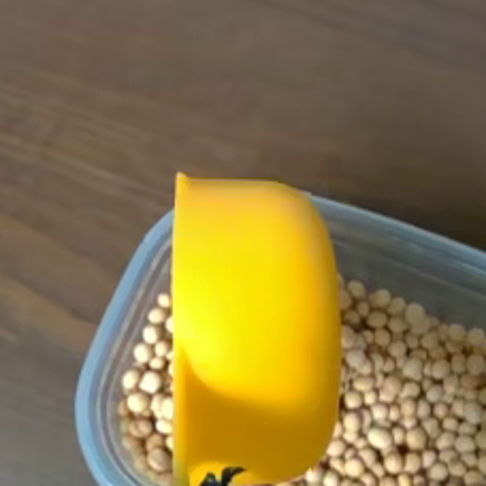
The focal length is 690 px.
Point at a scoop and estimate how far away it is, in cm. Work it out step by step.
Position in the image: (252, 263)
Edges: (174, 354), (341, 356)
Apparent span = √((341 − 174)² + (356 − 354)²) = 167 px
Real span ≈ 2.9 cm
Distance = focal length × real span / apparent span = 690 × 2.9 / 167 = 12.0 cm
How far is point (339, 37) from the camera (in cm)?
32.4
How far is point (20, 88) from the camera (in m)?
0.336
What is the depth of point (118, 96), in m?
0.329
